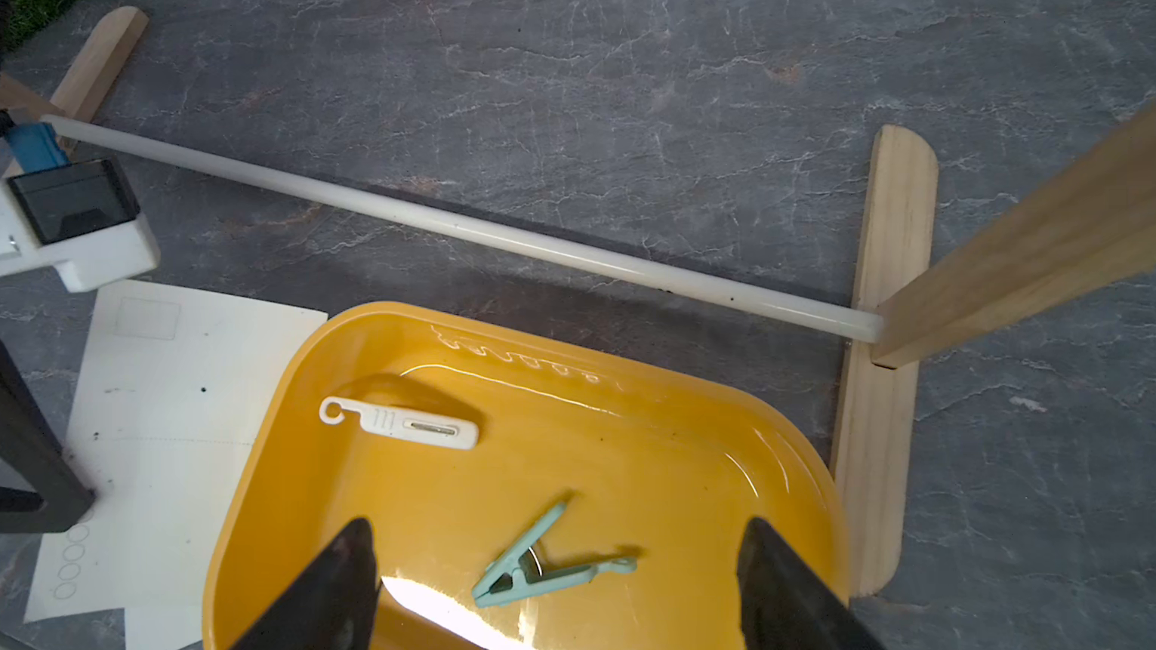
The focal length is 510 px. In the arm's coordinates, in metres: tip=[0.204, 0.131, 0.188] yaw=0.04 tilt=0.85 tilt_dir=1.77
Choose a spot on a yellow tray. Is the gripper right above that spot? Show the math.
Yellow tray: at (670, 456)
Going straight down, the gripper lands at: (613, 506)
Gap right in the picture ~ 0.030 m
Gap up in the picture ~ 0.023 m
Picture right, in the arm's axes = (cos(yaw), sin(yaw)) = (cos(0.04), sin(0.04)) = (0.999, 0.040)
Picture up, in the arm's axes = (-sin(yaw), cos(yaw)) = (-0.040, 0.999)
Move = gap right * picture right + gap up * picture up = 0.030 * (0.999, 0.040) + 0.023 * (-0.040, 0.999) = (0.029, 0.024) m
Goal = tip + move = (0.204, 0.131) + (0.029, 0.024) = (0.233, 0.155) m
Distance to move = sqrt(0.029**2 + 0.024**2) = 0.038 m
Lined up (within 0.02 m)? 0.038 >= 0.02, so no
